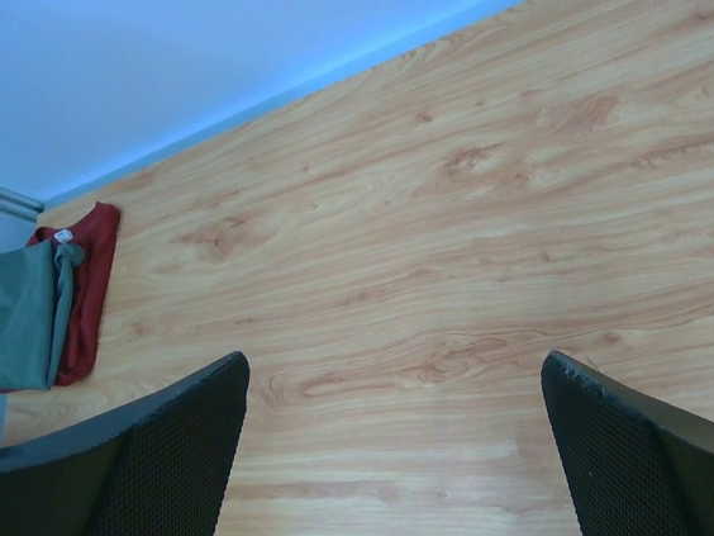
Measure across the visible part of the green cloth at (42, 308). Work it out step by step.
Actual size ~ 19.2 cm
Endpoints: (42, 242), (42, 388)
Apparent size = 388 - 242 = 146 px
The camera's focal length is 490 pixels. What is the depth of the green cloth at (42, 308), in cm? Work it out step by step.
Depth = focal length * actual size / apparent size = 490 * 19.2 / 146 = 64.4 cm
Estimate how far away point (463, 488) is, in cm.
38.9
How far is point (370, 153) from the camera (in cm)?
51.2
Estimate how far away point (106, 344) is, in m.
0.646
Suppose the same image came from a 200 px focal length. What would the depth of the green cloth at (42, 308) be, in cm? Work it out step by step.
Depth = focal length * actual size / apparent size = 200 * 19.2 / 146 = 26.3 cm
